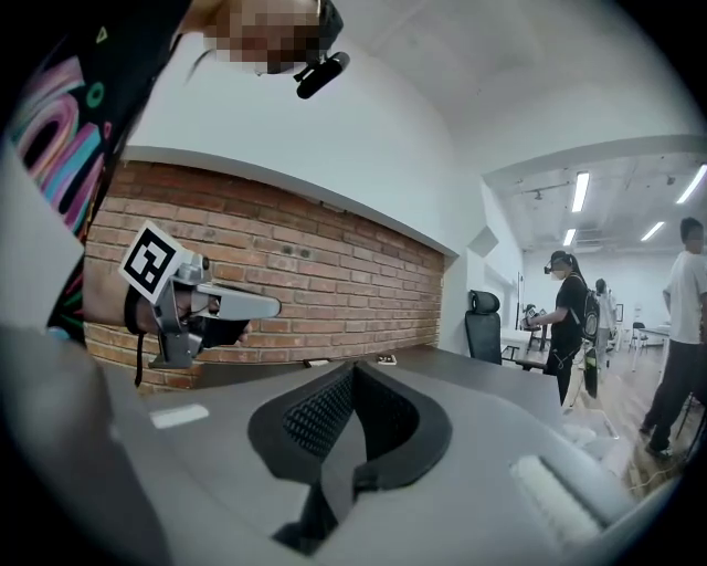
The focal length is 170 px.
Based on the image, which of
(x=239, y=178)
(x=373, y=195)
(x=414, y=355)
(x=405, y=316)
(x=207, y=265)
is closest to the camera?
(x=207, y=265)

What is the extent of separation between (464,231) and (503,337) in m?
1.169

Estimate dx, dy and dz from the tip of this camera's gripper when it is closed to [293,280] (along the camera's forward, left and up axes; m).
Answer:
(0.510, 0.227, 0.050)

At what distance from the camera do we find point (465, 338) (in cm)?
99.9

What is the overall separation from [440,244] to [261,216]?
97.8cm

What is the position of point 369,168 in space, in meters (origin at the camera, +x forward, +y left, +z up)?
(0.661, -0.067, 0.494)

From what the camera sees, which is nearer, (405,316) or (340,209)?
(340,209)

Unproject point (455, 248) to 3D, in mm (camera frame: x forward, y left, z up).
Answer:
(1053, -707, 219)

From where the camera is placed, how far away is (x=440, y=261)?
118.4cm

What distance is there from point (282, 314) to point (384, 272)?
542 mm

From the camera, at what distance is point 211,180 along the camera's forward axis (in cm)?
44.4

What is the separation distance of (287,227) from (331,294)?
328mm

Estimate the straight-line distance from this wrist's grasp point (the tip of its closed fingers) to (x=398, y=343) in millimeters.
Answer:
907

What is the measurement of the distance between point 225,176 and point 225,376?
0.694 m

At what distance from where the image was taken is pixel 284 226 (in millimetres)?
601

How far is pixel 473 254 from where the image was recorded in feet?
3.654

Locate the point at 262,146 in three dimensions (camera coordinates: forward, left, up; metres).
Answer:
(0.427, 0.307, 0.444)

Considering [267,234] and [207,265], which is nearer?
[207,265]

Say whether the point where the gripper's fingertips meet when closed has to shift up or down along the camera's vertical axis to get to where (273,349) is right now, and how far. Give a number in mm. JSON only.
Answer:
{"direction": "down", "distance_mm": 211}

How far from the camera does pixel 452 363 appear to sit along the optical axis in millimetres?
713

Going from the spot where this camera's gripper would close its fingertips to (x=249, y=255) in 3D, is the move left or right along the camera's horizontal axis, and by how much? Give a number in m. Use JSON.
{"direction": "left", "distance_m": 0.366}

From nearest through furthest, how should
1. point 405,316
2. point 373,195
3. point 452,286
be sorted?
point 373,195 → point 405,316 → point 452,286

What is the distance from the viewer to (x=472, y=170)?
108.5cm

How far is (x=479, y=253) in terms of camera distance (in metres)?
1.172

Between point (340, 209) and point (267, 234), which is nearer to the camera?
point (267, 234)

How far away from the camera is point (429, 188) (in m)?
0.909

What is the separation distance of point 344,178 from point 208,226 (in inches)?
20.74
